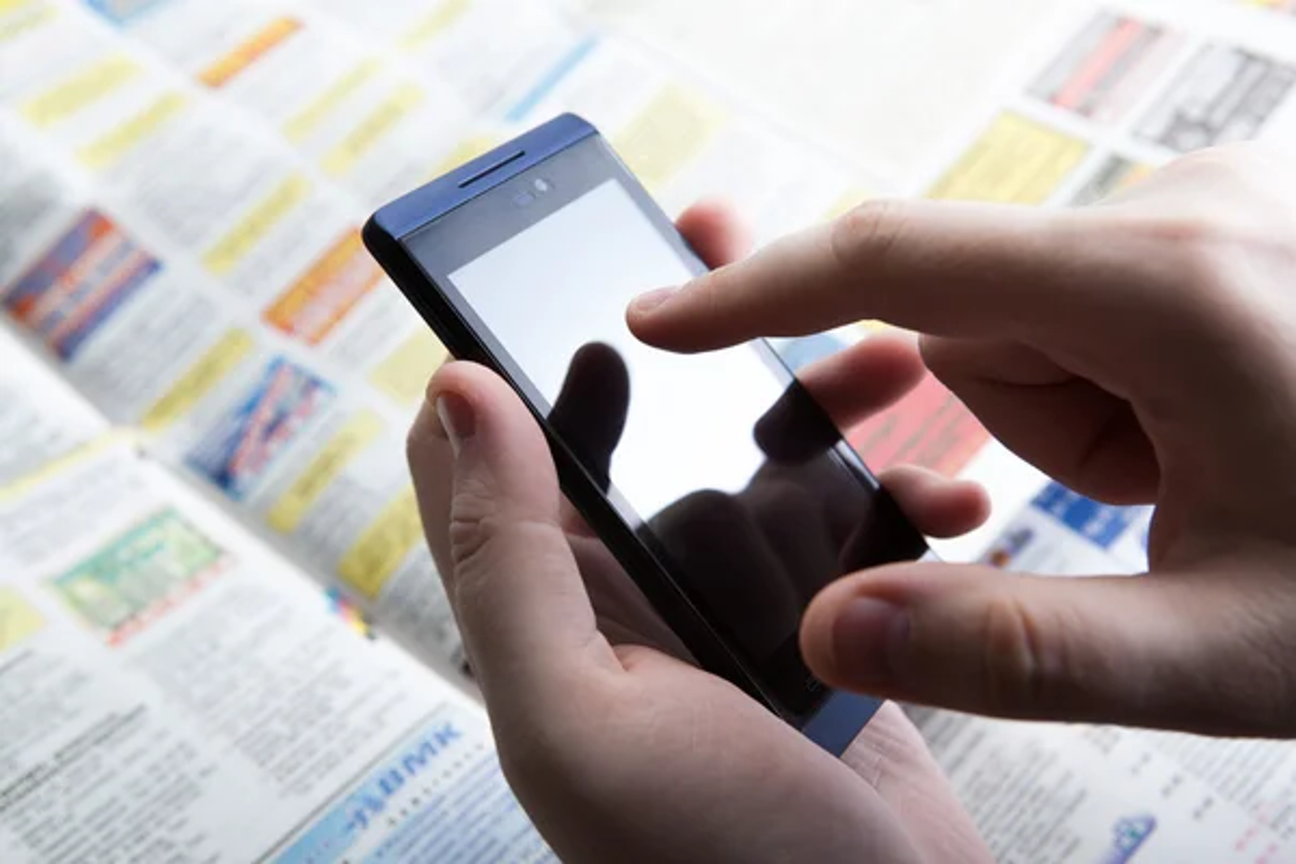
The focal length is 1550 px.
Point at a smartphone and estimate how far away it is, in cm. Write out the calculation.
Position in the image: (649, 413)
Edges: (463, 167), (878, 703)
Apparent size = sqrt((878 - 463)**2 + (703 - 167)**2) = 678 px
Real size ~ 10.5 cm
Depth = focal length * real size / apparent size = 1550 * 10.5 / 678 = 24.0 cm
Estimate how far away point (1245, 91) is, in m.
0.334
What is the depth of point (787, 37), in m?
0.358
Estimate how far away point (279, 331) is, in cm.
32.1
